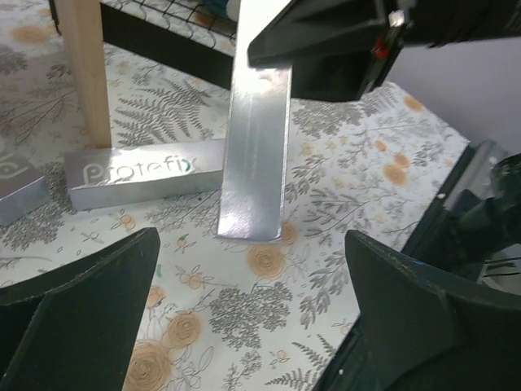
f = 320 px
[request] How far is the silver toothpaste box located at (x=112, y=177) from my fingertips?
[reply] 19.2 centimeters
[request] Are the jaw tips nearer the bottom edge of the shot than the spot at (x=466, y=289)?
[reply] no
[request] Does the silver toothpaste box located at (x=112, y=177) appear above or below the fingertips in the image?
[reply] above
